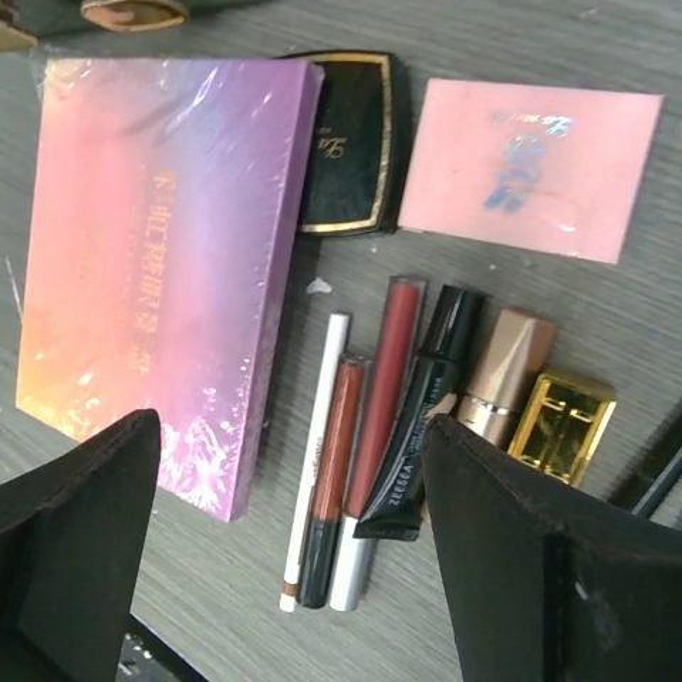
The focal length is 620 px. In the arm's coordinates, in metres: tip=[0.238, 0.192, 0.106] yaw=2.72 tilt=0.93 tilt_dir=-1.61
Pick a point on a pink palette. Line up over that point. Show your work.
Pink palette: pixel (530, 152)
Where the gripper would land: (394, 391)
Offset right in the picture ~ 0.047 m
Offset up in the picture ~ 0.079 m
Picture right, in the arm's axes = (cos(yaw), sin(yaw)) = (cos(2.72), sin(2.72)) = (-0.912, 0.409)
Picture up, in the arm's axes = (-sin(yaw), cos(yaw)) = (-0.409, -0.912)
Move = offset right * picture right + offset up * picture up = 0.047 * (-0.912, 0.409) + 0.079 * (-0.409, -0.912) = (-0.075, -0.053) m
Target = tip + move = (0.238, 0.192) + (-0.075, -0.053) = (0.163, 0.139) m
Distance to move = sqrt((-0.075)**2 + (-0.053)**2) = 0.092 m
Lined up to begin with (within 0.02 m)? 0.092 >= 0.02, so no
